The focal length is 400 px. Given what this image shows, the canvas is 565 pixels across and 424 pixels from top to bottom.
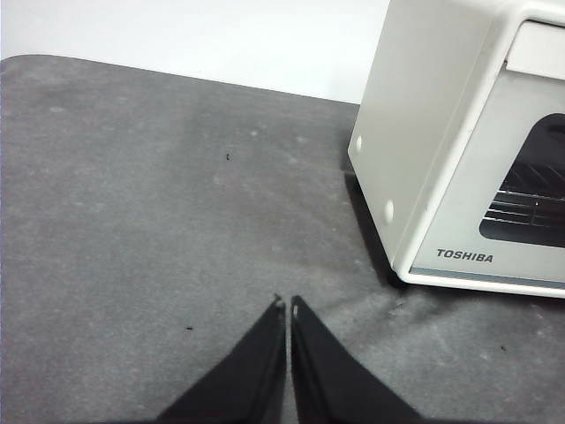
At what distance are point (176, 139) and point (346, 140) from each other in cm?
22.9

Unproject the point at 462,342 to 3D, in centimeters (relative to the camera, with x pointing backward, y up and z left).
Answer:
(-28.3, -9.1, -12.1)

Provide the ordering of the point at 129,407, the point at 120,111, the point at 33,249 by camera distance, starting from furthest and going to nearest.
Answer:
1. the point at 120,111
2. the point at 33,249
3. the point at 129,407

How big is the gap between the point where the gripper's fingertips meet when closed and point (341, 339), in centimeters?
15.7

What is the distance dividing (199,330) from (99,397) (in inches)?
2.57

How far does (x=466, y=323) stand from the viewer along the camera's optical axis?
299 mm

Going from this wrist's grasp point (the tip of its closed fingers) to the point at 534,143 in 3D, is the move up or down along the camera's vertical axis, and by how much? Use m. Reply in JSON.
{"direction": "up", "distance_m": 0.069}

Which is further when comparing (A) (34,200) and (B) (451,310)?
(A) (34,200)

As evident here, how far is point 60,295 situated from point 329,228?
221 millimetres

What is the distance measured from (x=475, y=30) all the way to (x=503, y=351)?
21.2cm

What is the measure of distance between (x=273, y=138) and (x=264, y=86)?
0.203m

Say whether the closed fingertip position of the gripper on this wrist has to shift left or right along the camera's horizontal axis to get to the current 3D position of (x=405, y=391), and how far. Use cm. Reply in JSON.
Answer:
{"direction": "right", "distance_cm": 6.9}

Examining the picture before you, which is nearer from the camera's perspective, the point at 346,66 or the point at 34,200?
the point at 34,200

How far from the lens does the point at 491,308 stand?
317 millimetres

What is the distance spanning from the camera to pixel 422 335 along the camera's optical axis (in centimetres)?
28.2

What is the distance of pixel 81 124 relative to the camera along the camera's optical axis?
46.2cm

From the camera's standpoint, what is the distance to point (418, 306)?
1.003 feet

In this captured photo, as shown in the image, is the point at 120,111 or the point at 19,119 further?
the point at 120,111

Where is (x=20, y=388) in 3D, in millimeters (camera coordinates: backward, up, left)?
(-205, -90, 137)

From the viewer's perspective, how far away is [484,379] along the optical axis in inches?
10.23

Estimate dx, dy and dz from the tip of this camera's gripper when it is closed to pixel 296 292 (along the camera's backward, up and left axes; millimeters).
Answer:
(-173, -30, -4)

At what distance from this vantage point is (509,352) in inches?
11.09

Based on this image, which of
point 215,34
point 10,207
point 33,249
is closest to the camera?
point 33,249

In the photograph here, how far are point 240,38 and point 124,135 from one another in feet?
0.943

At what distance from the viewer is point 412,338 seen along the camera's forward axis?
27.8 centimetres

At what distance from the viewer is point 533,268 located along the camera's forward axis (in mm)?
289

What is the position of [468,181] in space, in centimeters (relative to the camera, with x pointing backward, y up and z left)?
(-24.5, 1.9, -10.9)
